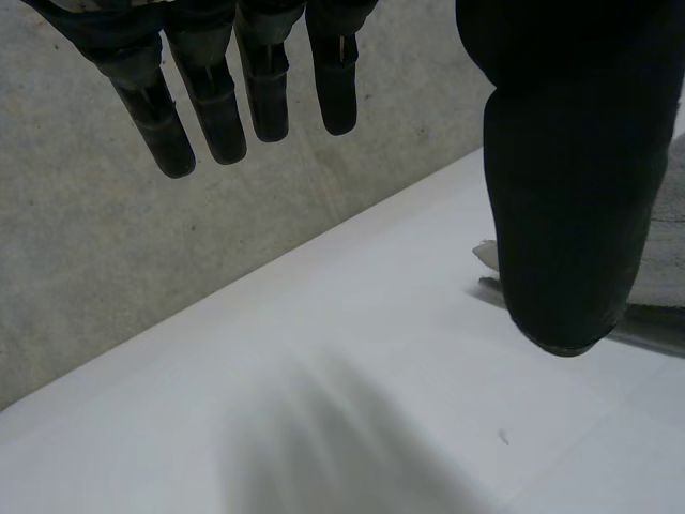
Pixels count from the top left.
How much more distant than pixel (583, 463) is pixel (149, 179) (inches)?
16.5 inches
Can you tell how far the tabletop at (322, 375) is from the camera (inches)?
11.6 inches
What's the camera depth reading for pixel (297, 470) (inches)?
8.7 inches
